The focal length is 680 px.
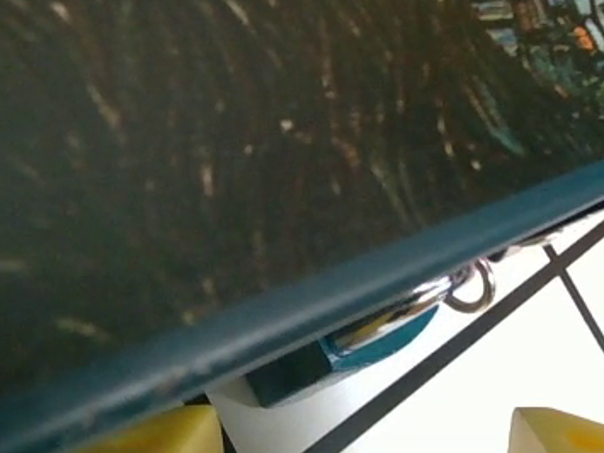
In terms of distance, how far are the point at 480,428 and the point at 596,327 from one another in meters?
0.05

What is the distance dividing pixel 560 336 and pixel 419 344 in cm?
4.4

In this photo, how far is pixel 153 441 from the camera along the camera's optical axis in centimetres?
8.1

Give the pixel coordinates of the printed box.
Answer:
(155, 36)

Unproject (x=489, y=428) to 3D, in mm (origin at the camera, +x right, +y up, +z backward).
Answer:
(39, -41, -137)

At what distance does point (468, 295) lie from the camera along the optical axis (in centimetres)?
14.8

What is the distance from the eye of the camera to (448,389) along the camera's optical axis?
136mm

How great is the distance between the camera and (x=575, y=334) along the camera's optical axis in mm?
161

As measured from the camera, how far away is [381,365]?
13.0cm

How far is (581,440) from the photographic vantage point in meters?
0.08

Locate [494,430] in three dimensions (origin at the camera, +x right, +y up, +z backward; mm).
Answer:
(40, -42, -138)

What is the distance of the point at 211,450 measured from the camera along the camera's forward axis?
0.09 meters

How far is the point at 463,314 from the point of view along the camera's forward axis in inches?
5.71
